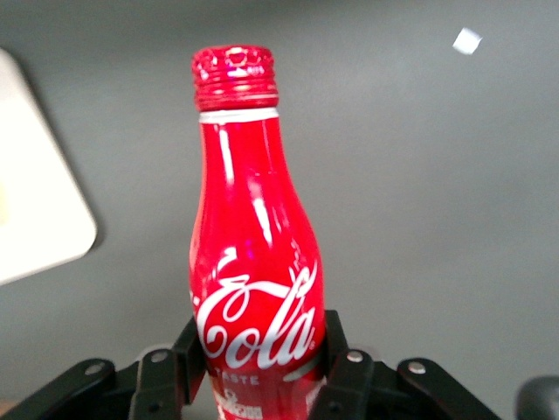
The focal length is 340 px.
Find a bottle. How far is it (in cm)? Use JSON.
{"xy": [257, 288], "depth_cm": 11.4}
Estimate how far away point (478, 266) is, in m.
0.466
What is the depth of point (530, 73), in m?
0.413
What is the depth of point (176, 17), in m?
0.379
